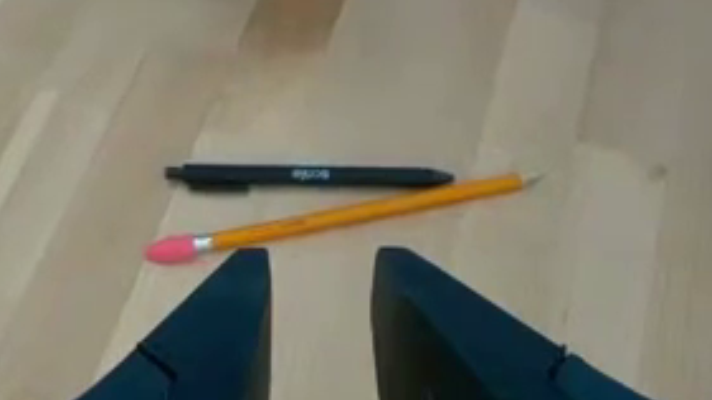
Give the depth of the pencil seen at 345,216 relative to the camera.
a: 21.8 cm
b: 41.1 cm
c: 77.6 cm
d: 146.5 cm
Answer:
b
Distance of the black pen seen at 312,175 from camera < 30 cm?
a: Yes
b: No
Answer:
b
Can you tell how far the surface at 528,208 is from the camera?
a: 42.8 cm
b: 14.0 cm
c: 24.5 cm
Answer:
a
